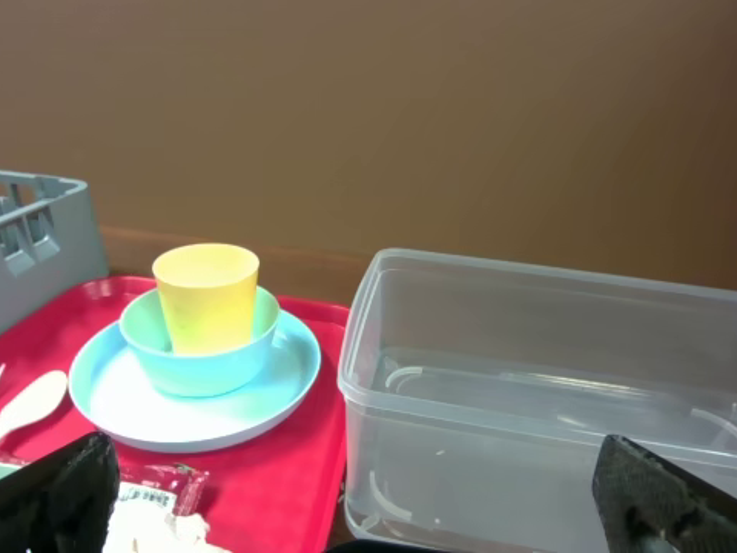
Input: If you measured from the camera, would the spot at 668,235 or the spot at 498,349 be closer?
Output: the spot at 498,349
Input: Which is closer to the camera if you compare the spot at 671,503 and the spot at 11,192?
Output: the spot at 671,503
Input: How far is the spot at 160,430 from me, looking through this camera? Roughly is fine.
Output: about 13 inches
